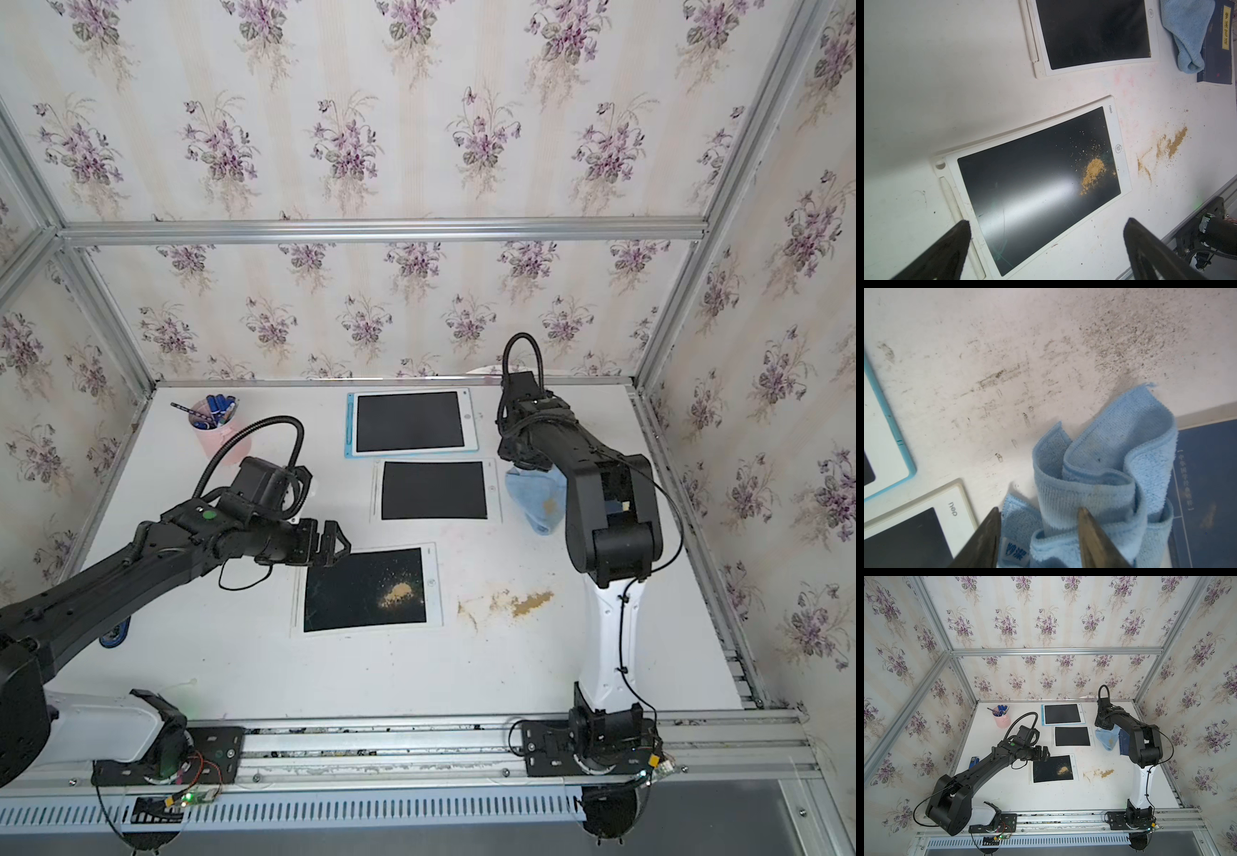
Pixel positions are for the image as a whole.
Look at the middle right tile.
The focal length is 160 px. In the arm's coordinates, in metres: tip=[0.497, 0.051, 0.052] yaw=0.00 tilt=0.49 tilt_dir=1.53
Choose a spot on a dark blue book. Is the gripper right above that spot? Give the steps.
Dark blue book: at (1218, 481)
Going straight down, the gripper lands at: (1035, 490)
Offset right in the image ≈ 0.156 m
Offset up in the image ≈ 0.010 m
Image right, in the arm's axes = (cos(yaw), sin(yaw)) = (cos(0.00), sin(0.00)) = (1.000, 0.000)
Image up, in the arm's axes = (-sin(yaw), cos(yaw)) = (0.000, 1.000)
Move = offset right × image right + offset up × image up = 0.156 × (1.000, 0.000) + 0.010 × (0.000, 1.000) = (0.156, 0.010) m
Target = tip + move = (0.497, 0.051) + (0.156, 0.010) = (0.653, 0.061) m
Length of the move = √(0.156² + 0.010²) = 0.156 m
Lined up (within 0.02 m)? 0.156 ≥ 0.02, so no
